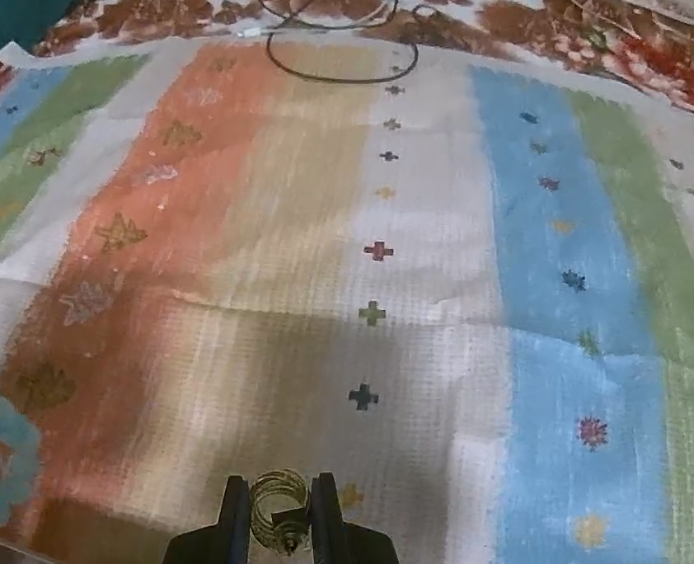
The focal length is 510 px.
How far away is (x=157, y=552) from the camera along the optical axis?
0.208 metres

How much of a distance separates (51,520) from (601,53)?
32.34 inches

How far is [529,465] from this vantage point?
24.5 cm

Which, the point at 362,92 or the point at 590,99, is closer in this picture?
the point at 362,92

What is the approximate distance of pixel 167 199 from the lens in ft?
1.229

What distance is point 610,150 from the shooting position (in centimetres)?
46.6

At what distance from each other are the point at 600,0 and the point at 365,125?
1.913ft

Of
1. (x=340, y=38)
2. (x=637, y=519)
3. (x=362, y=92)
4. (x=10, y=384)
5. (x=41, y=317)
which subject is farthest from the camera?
(x=340, y=38)

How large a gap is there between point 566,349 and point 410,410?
0.110 m

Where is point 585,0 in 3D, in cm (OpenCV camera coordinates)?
(39.8, -47.8, 67.6)

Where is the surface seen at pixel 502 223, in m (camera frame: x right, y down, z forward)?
(0.117, -0.046, 0.369)

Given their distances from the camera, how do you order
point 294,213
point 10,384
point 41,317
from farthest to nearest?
1. point 294,213
2. point 41,317
3. point 10,384

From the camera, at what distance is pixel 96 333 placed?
29.0cm

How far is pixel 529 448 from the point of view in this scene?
0.824 ft

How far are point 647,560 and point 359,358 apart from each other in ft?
0.671

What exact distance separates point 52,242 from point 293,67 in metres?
0.319

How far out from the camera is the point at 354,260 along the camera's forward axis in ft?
1.106

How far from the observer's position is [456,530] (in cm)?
22.1

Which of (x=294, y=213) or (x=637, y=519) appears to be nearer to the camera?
(x=637, y=519)

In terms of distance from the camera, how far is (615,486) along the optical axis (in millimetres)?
239

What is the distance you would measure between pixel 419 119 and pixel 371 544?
0.429 metres

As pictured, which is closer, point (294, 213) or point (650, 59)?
point (294, 213)

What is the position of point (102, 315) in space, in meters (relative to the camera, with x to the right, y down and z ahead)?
(-0.157, 0.018, 0.300)
